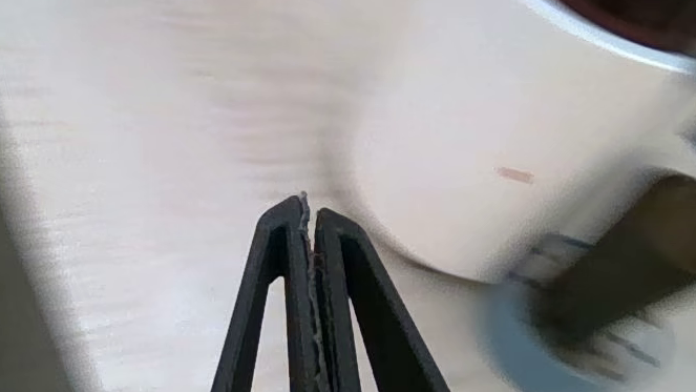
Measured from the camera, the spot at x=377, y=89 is 53.7 centimeters away.
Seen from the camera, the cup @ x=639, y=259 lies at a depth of 44.9 centimeters.
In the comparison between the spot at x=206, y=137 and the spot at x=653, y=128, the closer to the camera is the spot at x=653, y=128.
